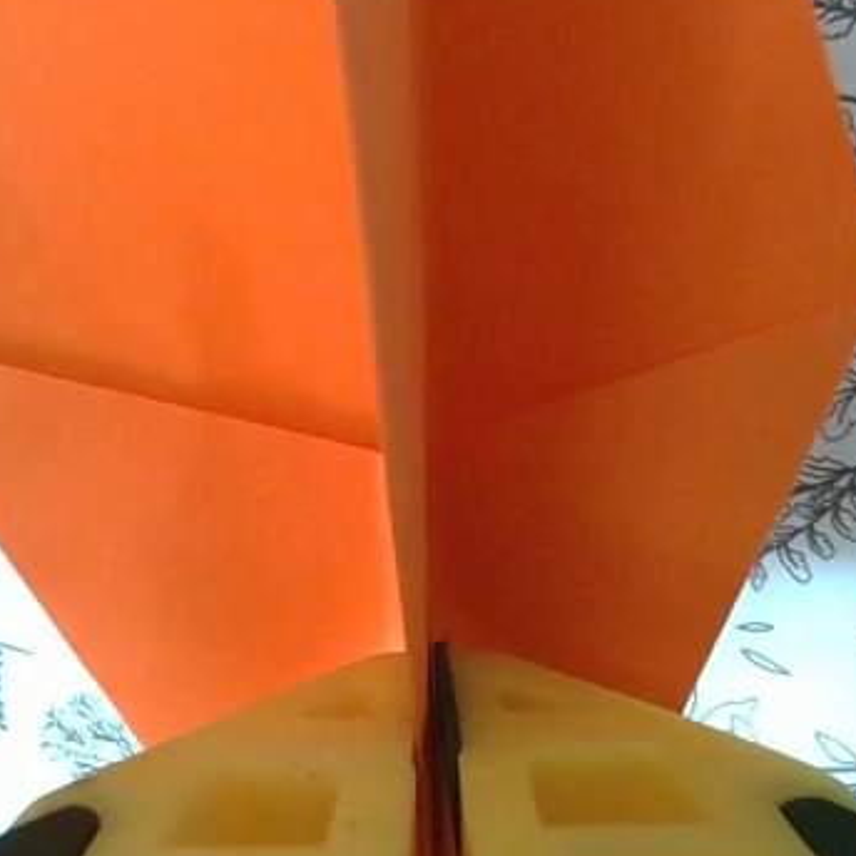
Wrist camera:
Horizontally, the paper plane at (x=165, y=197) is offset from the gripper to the left.
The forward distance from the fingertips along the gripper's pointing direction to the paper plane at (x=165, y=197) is 8 mm.
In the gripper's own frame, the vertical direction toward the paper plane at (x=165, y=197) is up.
